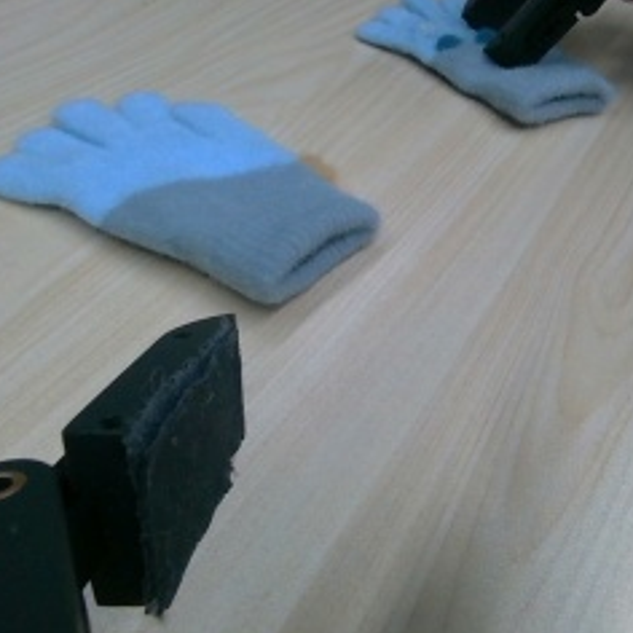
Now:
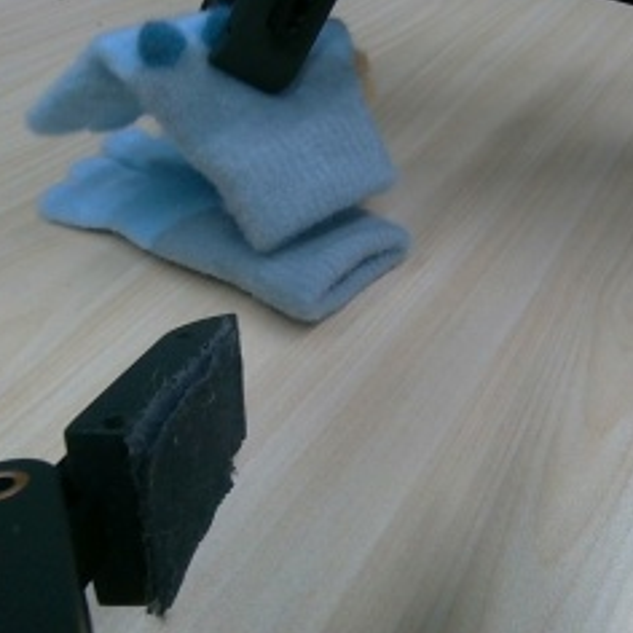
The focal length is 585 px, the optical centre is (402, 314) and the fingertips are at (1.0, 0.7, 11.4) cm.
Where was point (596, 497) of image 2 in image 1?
[570, 490]
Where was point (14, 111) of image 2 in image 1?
out of view
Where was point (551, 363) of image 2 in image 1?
[525, 349]
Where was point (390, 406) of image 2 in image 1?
[355, 394]
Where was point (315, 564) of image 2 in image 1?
[271, 562]
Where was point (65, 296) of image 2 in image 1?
[7, 276]
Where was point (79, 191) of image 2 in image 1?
[25, 164]
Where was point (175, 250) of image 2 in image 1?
[128, 228]
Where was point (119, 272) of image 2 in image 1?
[67, 251]
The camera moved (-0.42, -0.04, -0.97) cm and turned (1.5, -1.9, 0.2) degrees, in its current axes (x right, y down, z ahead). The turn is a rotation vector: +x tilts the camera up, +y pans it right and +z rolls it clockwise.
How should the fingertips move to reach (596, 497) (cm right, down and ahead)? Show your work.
Same point in image 1: (570, 490)
Lens distortion: small
With the camera's turn undone = (570, 490) rotated by (-1.5, 1.9, -0.2) degrees = (593, 508)
Disparity in y = 508 − 497 = 11 px
Pixels from centre = 508 − 314 = 194 px
Depth = (focal length × move down − pixels from centre × move ahead) / disparity = (585 × (-0.04) − 194 × (-0.97)) / 11 = (-23.4 − (-188.18)) / 11 = 164.78 / 11 = 15.0 cm
Right of the camera = (x − centre x) × depth / focal length = (596 − 402) × 15.0 / 585 = 5.0 cm
Down from the camera = (y − centre y) × depth / focal length = (497 − 314) × 15.0 / 585 = 4.7 cm
Offset = (right, down, depth) − fingertips = (5.0, 4.7, 15.0) − (1.0, 0.7, 11.4) = (4.0, 4.0, 3.6) cm
Between the fingers? no
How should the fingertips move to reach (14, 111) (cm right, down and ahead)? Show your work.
Same point in image 1: out of view, so can't triangulate
Depth ≈ 26.3 cm
Right of the camera ≈ -17.7 cm
Down from the camera ≈ -9.3 cm
Offset = (right, down, depth) − fingertips = (-17.7, -9.3, 26.3) − (1.0, 0.7, 11.4) = (-18.7, -10.0, 14.9) cm
Between the fingers? no
